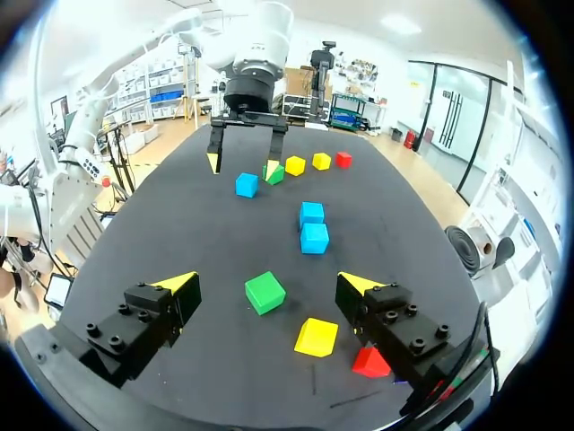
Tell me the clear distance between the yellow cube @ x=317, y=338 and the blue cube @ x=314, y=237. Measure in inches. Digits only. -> 4
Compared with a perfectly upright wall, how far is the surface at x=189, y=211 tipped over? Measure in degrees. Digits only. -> 90
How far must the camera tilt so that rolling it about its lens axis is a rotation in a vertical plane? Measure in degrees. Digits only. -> 42
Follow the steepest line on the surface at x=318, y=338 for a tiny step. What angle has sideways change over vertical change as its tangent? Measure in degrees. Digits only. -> 88
